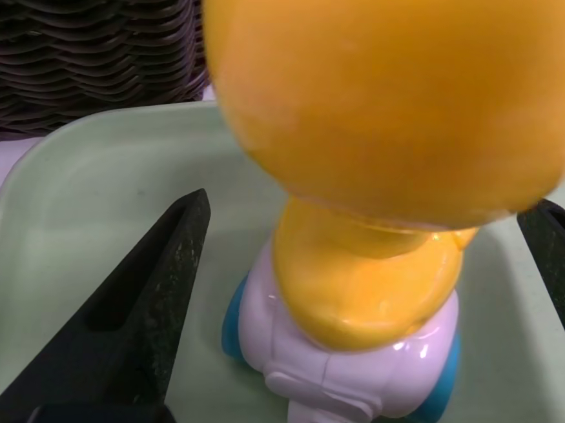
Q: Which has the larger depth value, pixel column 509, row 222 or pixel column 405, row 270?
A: pixel column 509, row 222
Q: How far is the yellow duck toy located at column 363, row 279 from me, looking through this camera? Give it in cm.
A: 7.7
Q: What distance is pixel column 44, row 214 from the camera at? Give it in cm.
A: 15.2
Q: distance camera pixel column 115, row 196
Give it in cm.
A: 15.6
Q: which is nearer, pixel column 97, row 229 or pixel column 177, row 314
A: pixel column 177, row 314
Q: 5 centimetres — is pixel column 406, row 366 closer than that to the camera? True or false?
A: False
